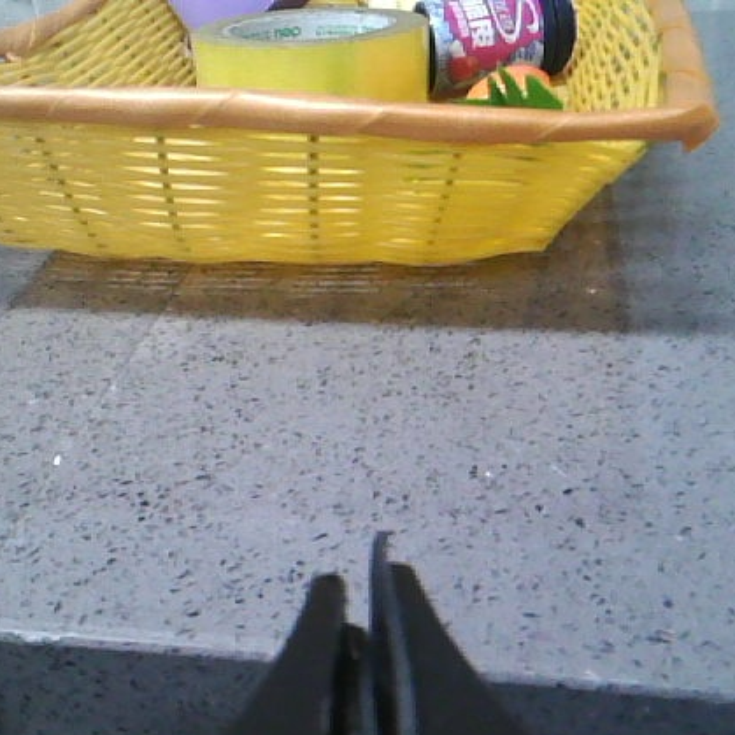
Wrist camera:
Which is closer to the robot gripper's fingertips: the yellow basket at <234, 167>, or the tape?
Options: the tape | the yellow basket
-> the yellow basket
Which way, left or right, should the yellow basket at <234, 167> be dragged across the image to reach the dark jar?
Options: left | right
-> right
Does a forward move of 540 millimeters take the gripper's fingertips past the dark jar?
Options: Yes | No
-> Yes
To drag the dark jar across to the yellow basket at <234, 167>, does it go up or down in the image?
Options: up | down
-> down
